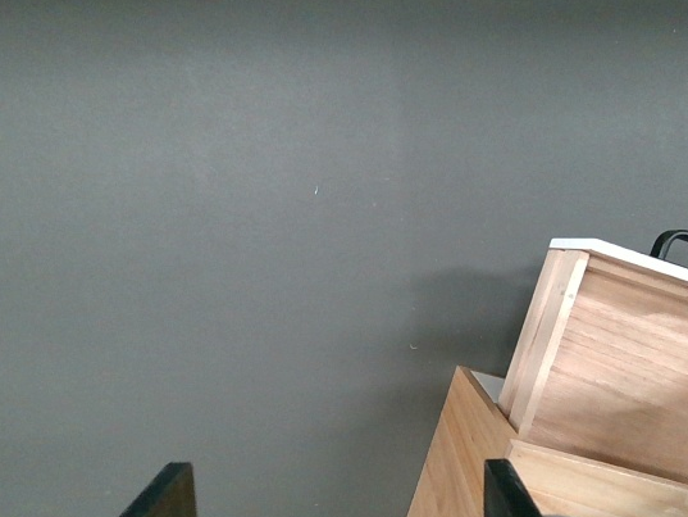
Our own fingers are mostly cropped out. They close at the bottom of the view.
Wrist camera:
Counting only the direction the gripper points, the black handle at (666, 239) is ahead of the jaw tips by 0.260 metres.
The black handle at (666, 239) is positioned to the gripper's right.
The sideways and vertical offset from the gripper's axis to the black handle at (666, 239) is 0.257 metres to the right and 0.096 metres up.
